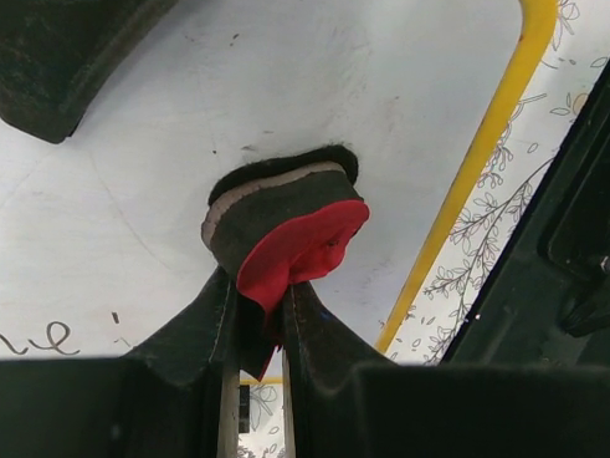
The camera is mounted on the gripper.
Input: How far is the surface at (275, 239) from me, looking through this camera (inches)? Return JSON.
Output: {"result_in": 4}
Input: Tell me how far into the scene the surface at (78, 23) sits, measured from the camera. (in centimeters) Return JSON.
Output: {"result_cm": 8}
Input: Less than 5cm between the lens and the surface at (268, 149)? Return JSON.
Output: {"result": false}
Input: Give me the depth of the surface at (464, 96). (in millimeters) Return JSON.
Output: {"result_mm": 106}
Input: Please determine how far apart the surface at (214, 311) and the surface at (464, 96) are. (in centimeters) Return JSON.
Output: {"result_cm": 7}
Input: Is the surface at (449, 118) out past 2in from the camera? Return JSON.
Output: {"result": true}
